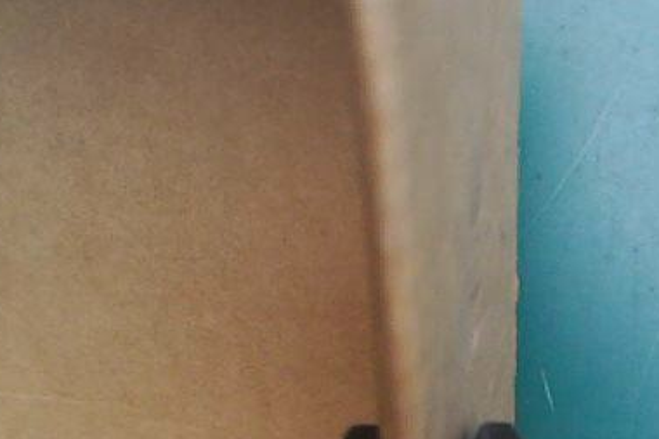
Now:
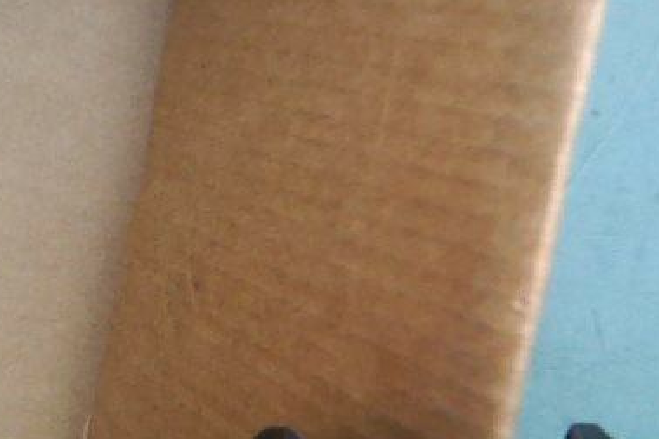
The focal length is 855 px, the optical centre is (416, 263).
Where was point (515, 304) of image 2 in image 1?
moved
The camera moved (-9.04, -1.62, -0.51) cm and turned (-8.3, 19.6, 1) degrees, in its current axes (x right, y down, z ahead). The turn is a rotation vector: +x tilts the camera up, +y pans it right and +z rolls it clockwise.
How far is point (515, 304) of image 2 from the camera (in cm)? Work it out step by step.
Match in image 1: it moved, so can't triangulate
Depth by eye ≈ 10.7 cm
